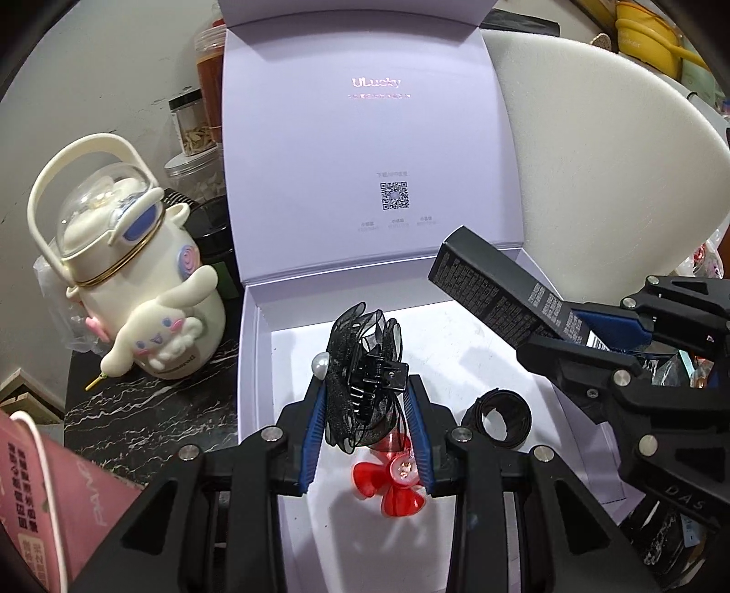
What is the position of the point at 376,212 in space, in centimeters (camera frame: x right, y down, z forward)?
(0.9, -6.4, 18.0)

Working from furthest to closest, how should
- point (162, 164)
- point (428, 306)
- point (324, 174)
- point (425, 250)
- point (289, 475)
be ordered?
point (162, 164) → point (428, 306) → point (425, 250) → point (324, 174) → point (289, 475)

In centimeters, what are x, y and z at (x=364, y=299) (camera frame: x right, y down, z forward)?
(0.1, -0.7, 21.5)

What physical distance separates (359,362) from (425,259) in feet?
0.382

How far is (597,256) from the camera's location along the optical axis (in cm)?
16.7

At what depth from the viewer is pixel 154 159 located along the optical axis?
0.256 metres

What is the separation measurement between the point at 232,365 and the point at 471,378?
187 mm

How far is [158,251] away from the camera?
0.129 meters

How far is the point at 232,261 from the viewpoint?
0.216 metres

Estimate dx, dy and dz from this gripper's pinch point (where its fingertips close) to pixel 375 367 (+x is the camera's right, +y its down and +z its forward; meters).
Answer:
(0.005, -0.012, -0.025)

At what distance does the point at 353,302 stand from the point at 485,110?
0.193 m

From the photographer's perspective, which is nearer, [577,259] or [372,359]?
[372,359]

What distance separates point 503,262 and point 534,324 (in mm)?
29

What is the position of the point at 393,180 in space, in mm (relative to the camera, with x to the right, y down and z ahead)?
(20, -87, 175)

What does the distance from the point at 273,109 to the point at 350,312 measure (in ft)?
0.495

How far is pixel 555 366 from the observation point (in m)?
0.090

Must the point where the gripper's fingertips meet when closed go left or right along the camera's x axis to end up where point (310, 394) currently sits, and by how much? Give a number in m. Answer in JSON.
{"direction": "left", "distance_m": 0.019}

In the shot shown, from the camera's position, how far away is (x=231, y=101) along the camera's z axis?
0.461 ft

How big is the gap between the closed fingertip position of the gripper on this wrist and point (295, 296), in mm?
93

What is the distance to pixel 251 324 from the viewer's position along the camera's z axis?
17.5cm

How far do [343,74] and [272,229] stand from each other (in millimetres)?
126

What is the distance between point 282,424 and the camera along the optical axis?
0.272ft

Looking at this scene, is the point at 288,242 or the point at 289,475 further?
the point at 288,242

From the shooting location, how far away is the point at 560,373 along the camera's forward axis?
0.086 meters

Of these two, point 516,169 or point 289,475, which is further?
point 516,169

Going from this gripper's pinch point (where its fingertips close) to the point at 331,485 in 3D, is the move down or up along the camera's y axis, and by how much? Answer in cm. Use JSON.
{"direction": "down", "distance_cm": 7.5}

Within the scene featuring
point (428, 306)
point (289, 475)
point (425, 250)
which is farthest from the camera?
point (428, 306)
